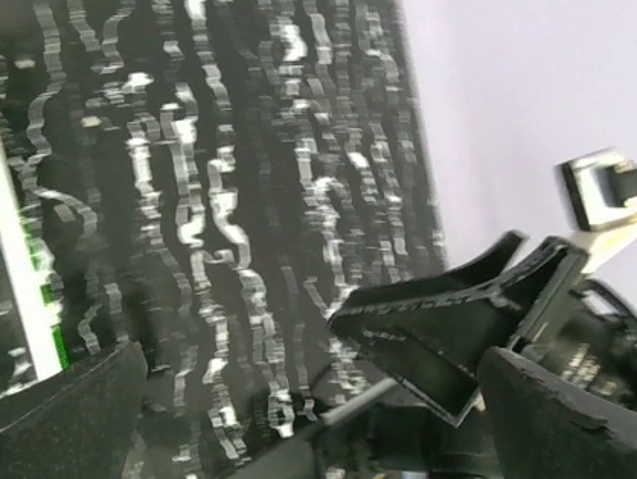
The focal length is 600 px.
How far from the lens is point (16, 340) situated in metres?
0.32

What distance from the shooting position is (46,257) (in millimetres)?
344

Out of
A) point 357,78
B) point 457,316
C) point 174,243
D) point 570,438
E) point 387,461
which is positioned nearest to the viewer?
point 570,438

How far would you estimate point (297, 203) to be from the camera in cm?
55.0

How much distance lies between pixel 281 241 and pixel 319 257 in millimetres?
57

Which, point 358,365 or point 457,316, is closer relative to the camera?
point 457,316

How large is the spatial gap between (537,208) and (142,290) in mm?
552

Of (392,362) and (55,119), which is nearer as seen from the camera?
(392,362)

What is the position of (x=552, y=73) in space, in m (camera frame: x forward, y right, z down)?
(0.743, 0.288, -0.202)

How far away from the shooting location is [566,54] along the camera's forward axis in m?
0.73

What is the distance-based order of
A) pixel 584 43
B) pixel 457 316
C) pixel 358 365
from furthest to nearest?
pixel 584 43 → pixel 358 365 → pixel 457 316

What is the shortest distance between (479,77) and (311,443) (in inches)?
20.83

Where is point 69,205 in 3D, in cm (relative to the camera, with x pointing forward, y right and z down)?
(36.2, -15.1, -2.0)

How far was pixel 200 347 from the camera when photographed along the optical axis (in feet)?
1.40

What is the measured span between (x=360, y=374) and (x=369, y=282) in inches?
3.87

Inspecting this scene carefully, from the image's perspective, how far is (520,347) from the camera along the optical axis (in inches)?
10.64

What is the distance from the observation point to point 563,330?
0.964 feet

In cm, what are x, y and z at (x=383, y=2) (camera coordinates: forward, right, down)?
(75.9, 8.0, -29.3)

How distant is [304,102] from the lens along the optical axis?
58.3cm

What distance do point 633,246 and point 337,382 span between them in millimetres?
414

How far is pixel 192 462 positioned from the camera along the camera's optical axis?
0.40 metres

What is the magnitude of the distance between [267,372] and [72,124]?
23.6cm
